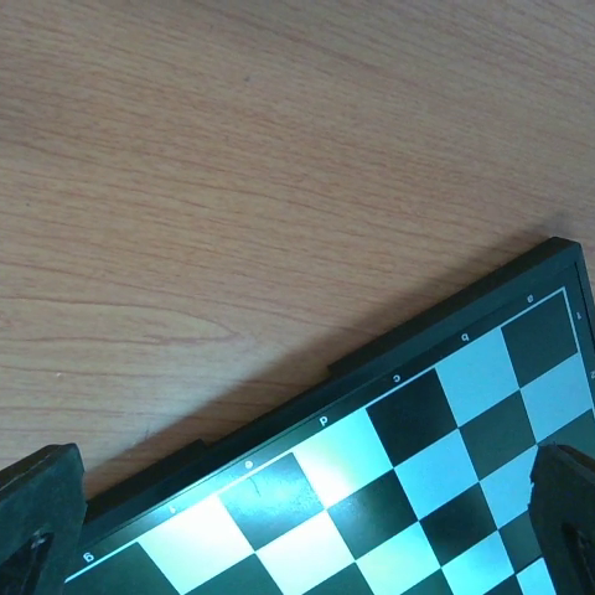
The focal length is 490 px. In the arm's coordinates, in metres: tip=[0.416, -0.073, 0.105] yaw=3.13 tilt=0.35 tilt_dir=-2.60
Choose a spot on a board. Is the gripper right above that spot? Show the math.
Board: pixel (398, 492)
Spot straight below the gripper: (234, 335)
Offset right in the image: about 0.061 m
Offset up in the image: about -0.068 m
Image right, in the arm's axes = (cos(yaw), sin(yaw)) = (cos(3.13), sin(3.13)) = (-1.000, 0.012)
Image up, in the arm's axes = (-sin(yaw), cos(yaw)) = (-0.012, -1.000)
Move = offset right * image right + offset up * image up = 0.061 * (-1.000, 0.012) + (-0.068) * (-0.012, -1.000) = (-0.060, 0.069) m
Goal = tip + move = (0.416, -0.073) + (-0.060, 0.069) = (0.356, -0.004) m
Distance to move = sqrt((-0.060)^2 + 0.069^2) = 0.091 m
Lined up (within 0.02 m)? 0.091 >= 0.02, so no
